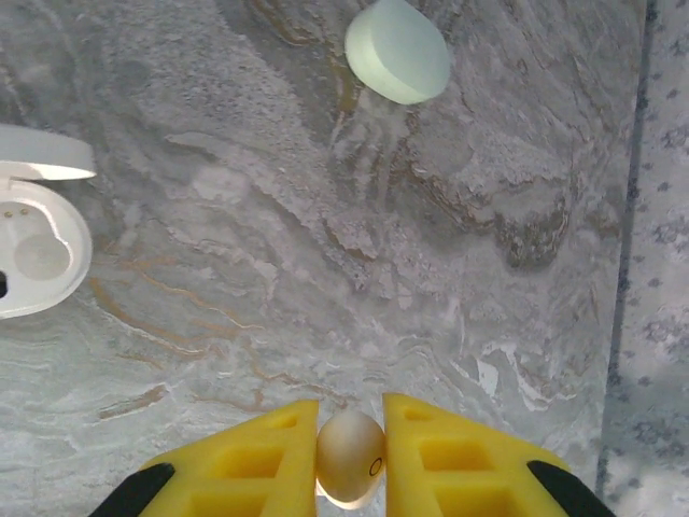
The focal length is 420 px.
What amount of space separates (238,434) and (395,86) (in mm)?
188

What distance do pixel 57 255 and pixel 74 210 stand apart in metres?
0.015

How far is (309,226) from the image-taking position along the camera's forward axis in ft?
0.676

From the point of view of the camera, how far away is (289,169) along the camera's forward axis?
198 mm

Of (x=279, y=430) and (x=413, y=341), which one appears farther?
(x=413, y=341)

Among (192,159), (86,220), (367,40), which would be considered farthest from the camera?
(367,40)

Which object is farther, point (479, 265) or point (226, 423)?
point (479, 265)

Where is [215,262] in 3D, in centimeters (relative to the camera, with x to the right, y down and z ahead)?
(-5.5, 0.1, 17.8)

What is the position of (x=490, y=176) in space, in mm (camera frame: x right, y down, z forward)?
(103, -59, 298)

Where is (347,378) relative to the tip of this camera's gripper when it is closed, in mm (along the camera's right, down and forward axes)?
(0, 29, 132)

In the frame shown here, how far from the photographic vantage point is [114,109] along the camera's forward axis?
0.152 metres

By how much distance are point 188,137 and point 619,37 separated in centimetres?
46.9

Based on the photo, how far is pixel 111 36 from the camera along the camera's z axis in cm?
15.0

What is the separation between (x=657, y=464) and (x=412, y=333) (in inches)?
16.23

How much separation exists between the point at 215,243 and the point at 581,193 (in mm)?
351

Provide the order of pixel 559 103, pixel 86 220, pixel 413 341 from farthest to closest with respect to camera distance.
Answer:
pixel 559 103 → pixel 413 341 → pixel 86 220

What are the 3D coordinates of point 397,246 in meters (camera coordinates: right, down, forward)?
(0.030, -0.007, 0.244)

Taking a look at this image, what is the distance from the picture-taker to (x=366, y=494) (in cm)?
8.7

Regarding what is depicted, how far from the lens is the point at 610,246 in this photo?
1.435 ft

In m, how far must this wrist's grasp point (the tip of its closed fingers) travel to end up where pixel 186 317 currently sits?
0.103

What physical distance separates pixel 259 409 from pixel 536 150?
0.286 metres

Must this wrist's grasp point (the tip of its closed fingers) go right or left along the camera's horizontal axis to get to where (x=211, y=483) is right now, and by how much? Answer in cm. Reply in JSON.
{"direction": "left", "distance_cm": 2.0}

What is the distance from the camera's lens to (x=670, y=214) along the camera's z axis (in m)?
0.493

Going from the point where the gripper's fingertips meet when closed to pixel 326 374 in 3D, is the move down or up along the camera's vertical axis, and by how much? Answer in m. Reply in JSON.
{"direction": "down", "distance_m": 0.024}

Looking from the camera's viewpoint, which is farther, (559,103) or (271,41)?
(559,103)

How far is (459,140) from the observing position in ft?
0.900

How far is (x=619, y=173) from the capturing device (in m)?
0.444
